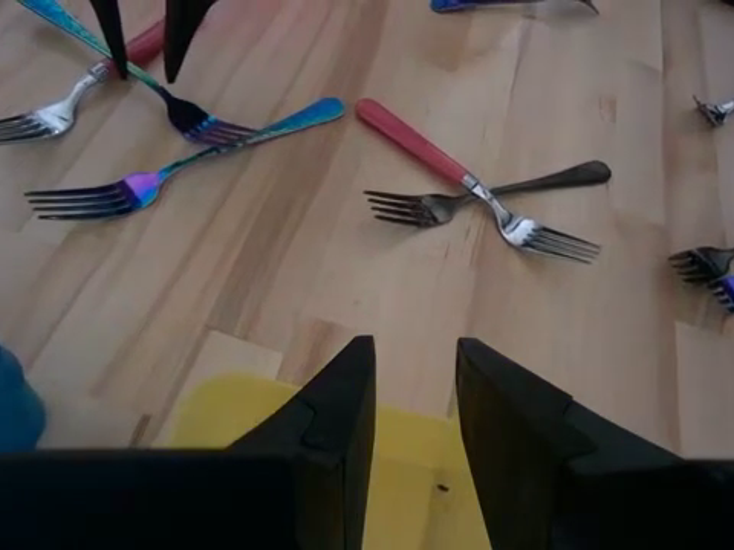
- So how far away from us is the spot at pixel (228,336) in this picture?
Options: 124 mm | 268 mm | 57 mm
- 268 mm
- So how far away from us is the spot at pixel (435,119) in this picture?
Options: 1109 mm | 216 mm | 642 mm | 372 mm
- 372 mm
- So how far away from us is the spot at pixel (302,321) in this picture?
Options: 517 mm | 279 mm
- 279 mm
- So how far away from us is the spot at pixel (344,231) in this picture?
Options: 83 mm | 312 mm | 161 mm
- 312 mm
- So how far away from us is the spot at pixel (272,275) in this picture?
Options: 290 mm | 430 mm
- 290 mm
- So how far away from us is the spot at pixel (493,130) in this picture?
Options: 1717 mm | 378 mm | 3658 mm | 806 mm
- 378 mm
